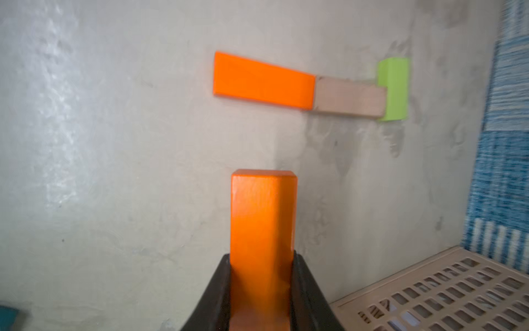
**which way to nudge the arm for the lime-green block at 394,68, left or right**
right

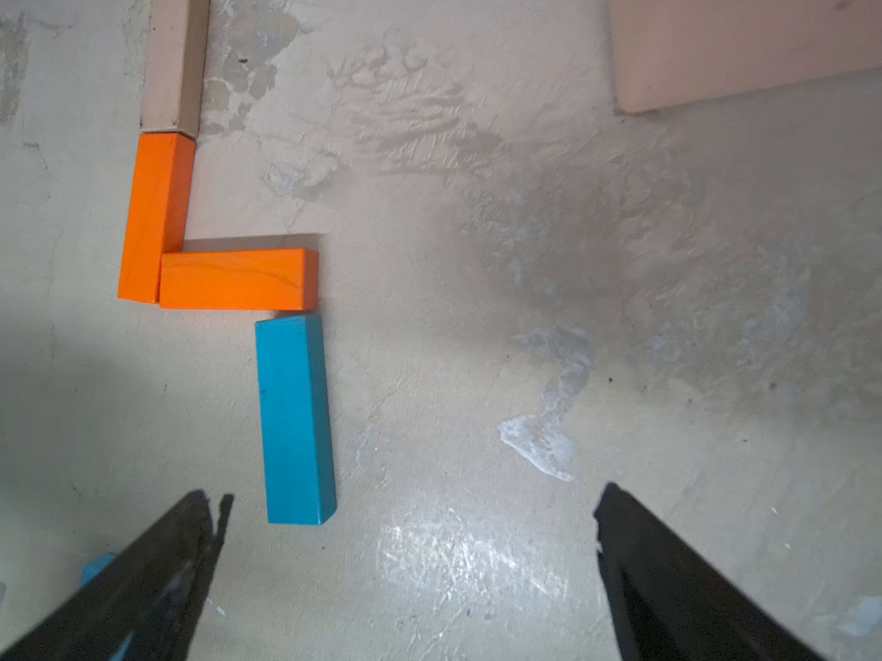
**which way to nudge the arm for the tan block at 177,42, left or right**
left

